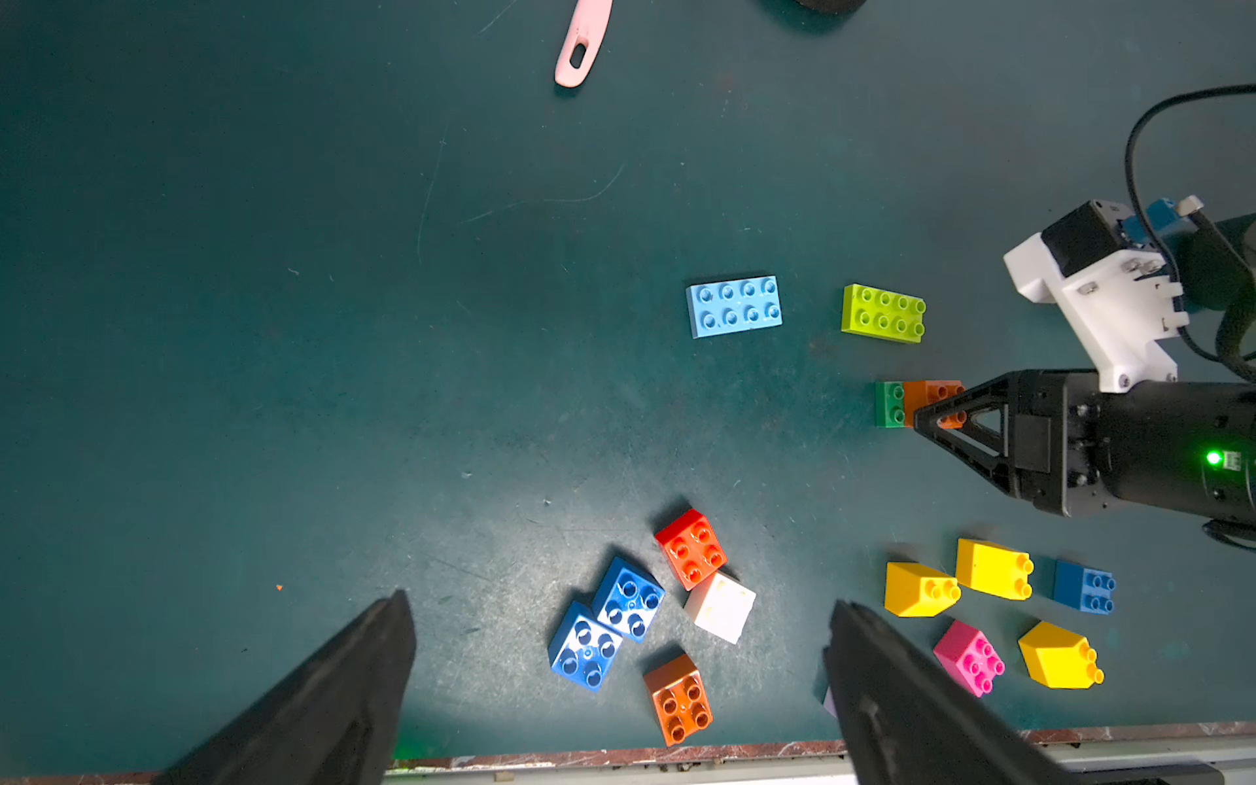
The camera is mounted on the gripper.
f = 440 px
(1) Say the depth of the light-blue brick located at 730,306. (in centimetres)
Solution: I'd say 28.7 centimetres.
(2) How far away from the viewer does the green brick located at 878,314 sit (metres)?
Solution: 0.311 metres.
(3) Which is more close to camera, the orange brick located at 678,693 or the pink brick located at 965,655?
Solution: The orange brick is in front.
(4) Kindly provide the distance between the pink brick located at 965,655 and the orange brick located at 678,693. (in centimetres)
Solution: I get 21.9 centimetres.
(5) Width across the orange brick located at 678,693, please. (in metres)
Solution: About 0.032 metres.
